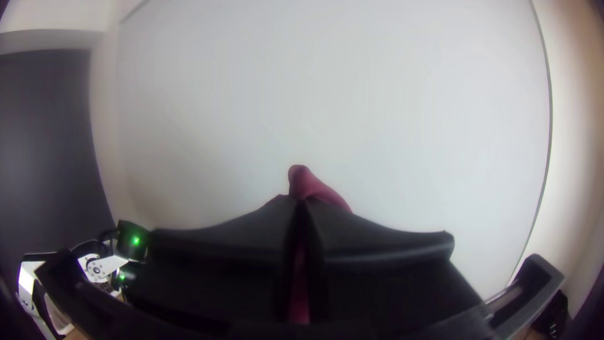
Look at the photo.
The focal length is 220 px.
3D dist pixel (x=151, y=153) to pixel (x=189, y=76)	37.9 centimeters
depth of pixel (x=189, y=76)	61.7 centimeters
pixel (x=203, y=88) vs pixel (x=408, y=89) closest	pixel (x=408, y=89)
